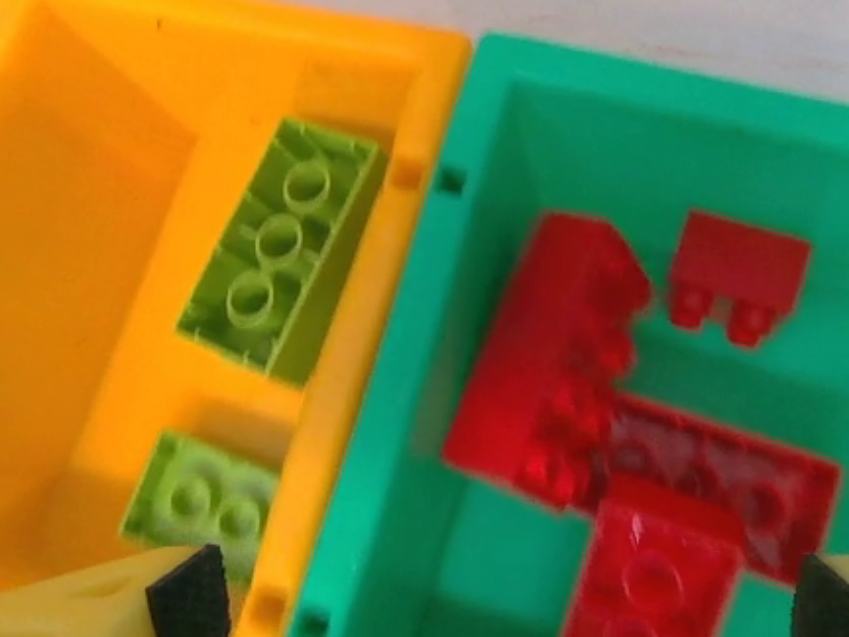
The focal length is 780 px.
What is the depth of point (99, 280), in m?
0.228
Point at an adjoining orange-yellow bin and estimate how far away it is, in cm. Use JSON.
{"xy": [91, 109], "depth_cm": 20.8}
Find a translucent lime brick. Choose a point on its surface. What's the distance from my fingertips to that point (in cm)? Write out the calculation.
Where the fingertips would meet: pixel (510, 587), depth: about 9.4 cm
Translucent lime brick: pixel (270, 289), depth: about 18.8 cm
Forward = object depth - fingertip depth = 18.8 - 9.4 = 9.4 cm
Right of the fingertips: about -5.7 cm
Down from the fingertips: about -3.9 cm
Straight-line distance = sqrt(forward^2 + right^2 + down^2) = sqrt(9.4^2 + (-5.7)^2 + (-3.9)^2) = 11.7 cm
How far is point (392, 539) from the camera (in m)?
0.154
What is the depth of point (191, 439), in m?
0.220
